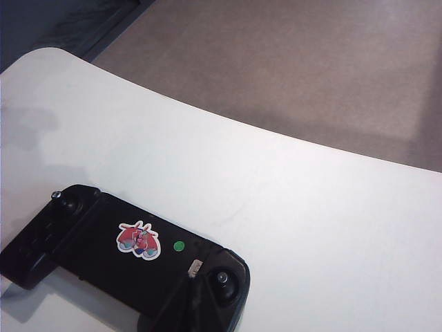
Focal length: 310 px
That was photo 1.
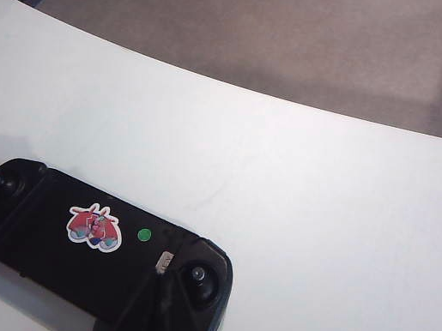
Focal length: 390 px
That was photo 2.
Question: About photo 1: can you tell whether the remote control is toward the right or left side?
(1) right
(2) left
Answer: 2

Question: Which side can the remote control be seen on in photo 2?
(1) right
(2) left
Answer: 2

